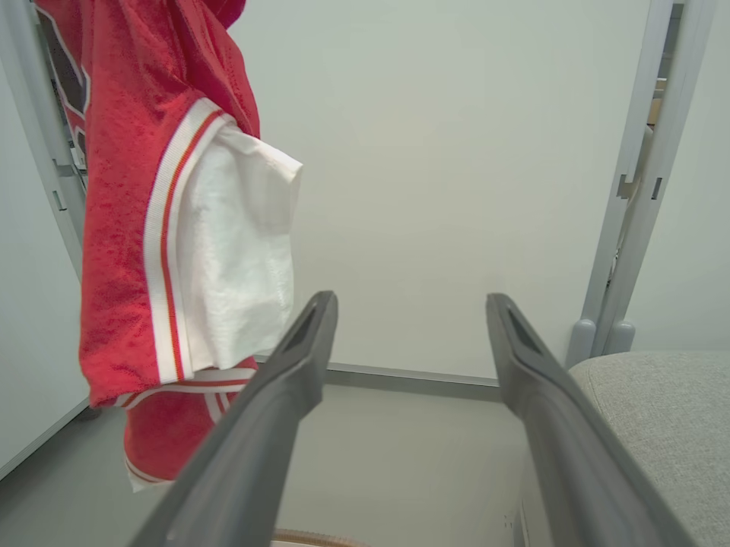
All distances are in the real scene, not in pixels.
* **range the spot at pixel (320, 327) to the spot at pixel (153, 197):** 0.139 m.
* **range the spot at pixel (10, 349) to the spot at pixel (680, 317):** 1.171 m.
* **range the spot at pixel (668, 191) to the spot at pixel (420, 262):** 0.424 m.
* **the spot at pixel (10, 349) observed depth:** 0.634 m.
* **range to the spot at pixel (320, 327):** 0.097 m.
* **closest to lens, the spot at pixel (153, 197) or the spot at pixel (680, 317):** The spot at pixel (153, 197).
